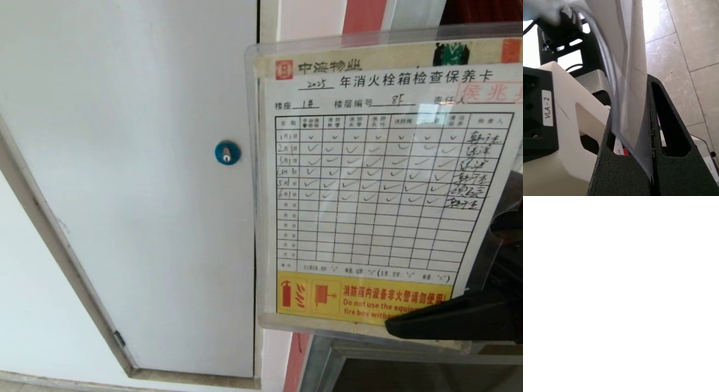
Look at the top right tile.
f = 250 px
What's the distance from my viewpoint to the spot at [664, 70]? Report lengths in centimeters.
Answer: 151.6 centimeters
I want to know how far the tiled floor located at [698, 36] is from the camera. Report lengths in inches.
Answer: 59.1 inches
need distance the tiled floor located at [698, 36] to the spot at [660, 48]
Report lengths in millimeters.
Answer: 240 millimeters
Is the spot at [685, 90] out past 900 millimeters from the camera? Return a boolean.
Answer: true
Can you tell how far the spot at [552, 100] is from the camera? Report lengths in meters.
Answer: 0.275 meters
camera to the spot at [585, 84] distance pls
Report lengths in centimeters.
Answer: 55.0 centimeters
